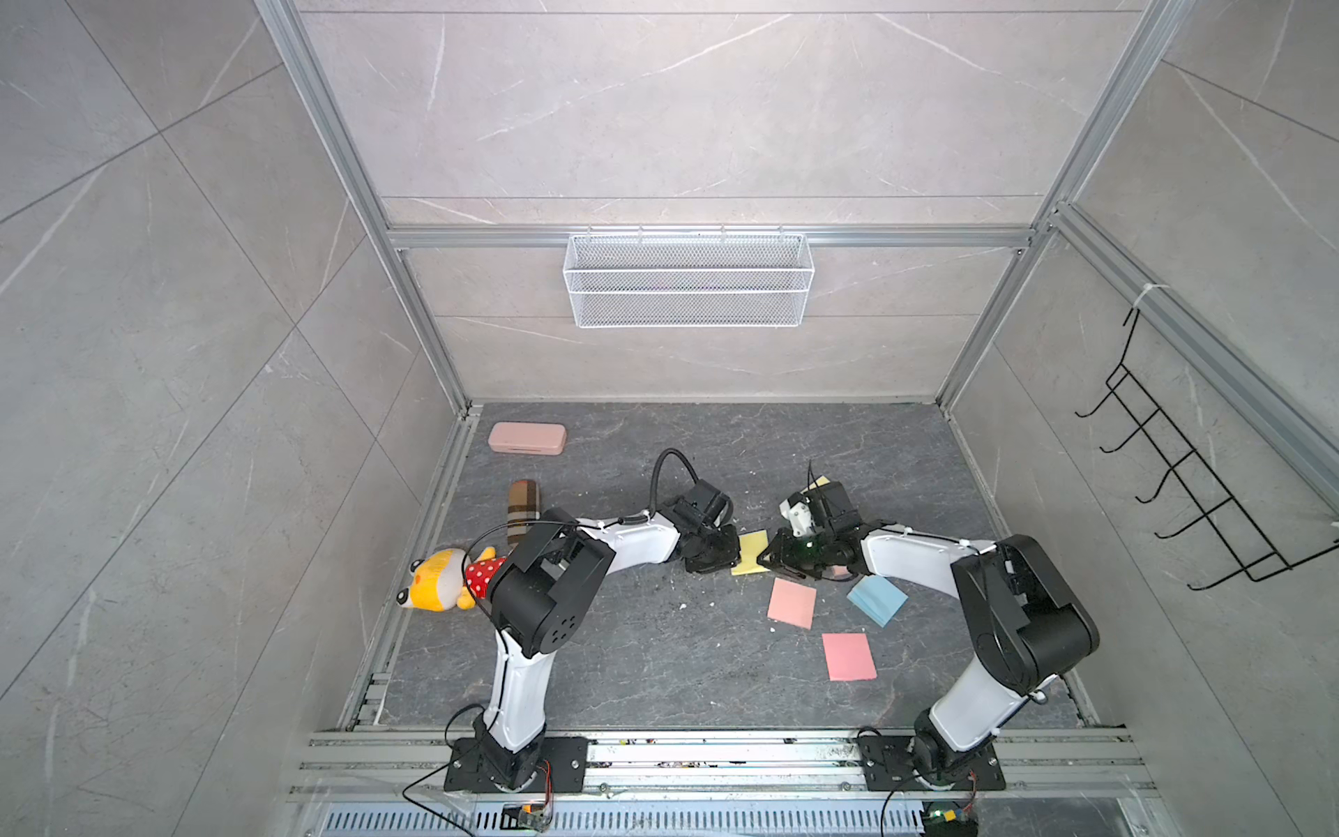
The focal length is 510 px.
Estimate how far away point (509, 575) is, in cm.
53.9
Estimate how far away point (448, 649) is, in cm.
86.5
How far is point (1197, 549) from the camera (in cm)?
68.4
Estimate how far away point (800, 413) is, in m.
1.215
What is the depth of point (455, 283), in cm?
102.7
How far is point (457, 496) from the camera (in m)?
1.064
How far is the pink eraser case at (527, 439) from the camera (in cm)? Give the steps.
Real size ≈ 17.5 cm
Edge pixels: (488, 439), (566, 439)
Size in pixels = 566 − 488 = 78 px
Depth = focal length × real size ÷ size in pixels = 510 × 17.5 ÷ 78 = 114.4 cm
